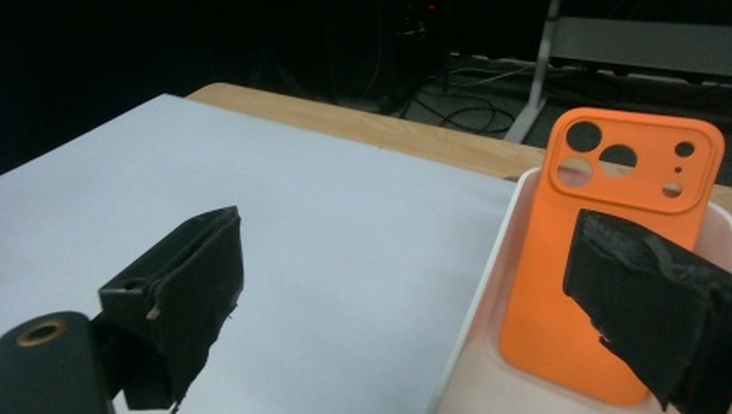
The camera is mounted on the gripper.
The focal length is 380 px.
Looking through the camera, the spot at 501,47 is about 198.3cm away.
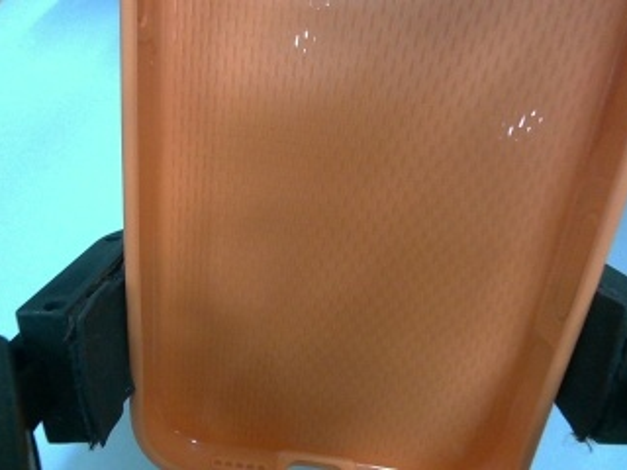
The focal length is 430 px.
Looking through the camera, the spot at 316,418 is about 7.8cm away.
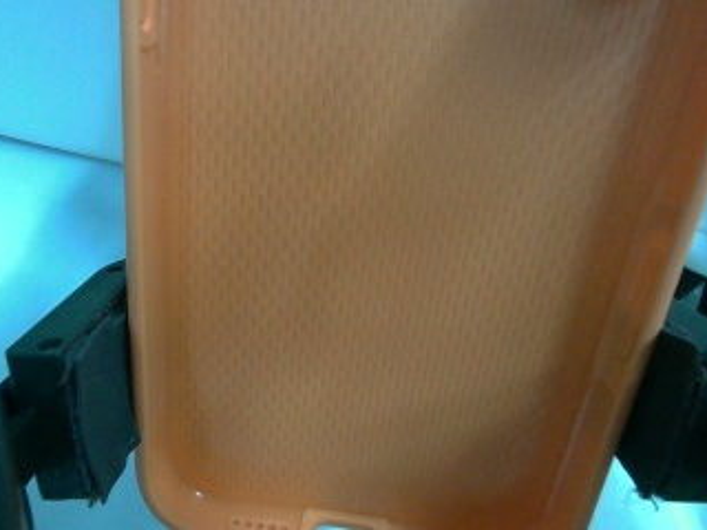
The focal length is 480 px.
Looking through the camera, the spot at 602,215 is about 7.5cm away.
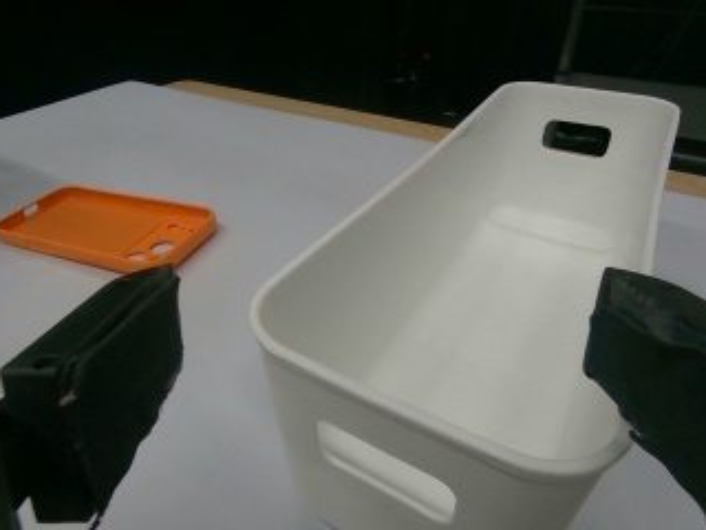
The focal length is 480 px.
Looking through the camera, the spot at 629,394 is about 8.1cm away.
